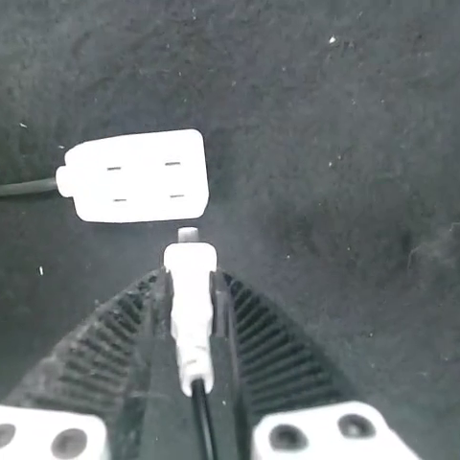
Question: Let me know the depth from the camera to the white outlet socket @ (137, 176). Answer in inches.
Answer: ~6.2 inches

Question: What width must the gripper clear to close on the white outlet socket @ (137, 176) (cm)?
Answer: ~3.1 centimeters

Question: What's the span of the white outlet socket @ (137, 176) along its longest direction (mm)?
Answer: ~55 millimeters

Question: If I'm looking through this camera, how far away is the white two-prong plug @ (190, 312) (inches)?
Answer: ~4.8 inches

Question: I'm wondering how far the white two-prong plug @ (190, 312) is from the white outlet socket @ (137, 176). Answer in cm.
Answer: ~5.8 centimeters

